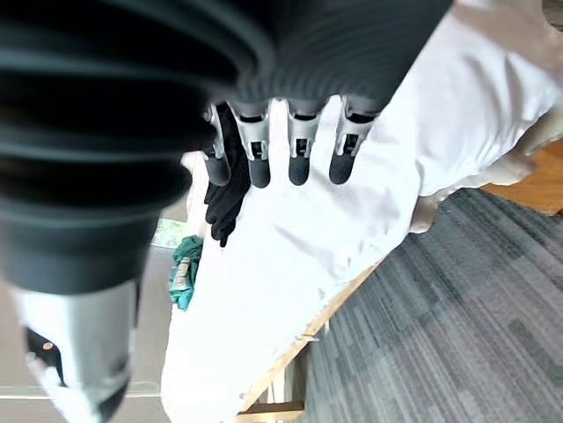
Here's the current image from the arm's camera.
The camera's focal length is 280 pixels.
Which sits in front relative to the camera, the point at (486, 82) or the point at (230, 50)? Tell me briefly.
It looks like the point at (230, 50) is nearer.

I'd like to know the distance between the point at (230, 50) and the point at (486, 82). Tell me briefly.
About 34.6 centimeters, straight-line.

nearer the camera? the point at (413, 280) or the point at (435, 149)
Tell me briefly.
The point at (435, 149).

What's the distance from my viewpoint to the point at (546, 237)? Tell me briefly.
It's about 53.3 centimeters away.

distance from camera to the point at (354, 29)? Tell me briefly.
That's 6.9 centimeters.

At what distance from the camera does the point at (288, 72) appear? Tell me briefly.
The camera is 8.1 centimeters from the point at (288, 72).

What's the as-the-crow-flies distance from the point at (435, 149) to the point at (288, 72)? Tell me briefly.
That's roughly 31.5 centimeters.

